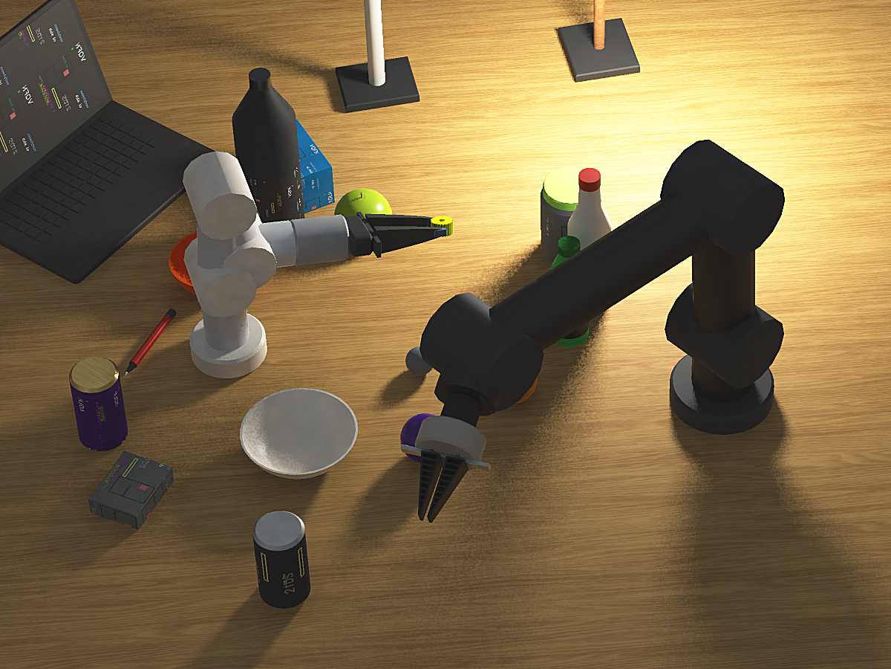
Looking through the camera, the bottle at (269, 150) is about 422 cm away.
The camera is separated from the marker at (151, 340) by 425 cm.
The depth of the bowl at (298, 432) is 413 cm.
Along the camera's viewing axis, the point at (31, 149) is 450 cm out.
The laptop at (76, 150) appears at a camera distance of 453 cm.
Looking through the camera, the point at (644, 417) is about 413 cm away.
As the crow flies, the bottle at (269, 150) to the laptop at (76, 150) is 44 cm.
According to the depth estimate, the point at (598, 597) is 391 cm from the camera.
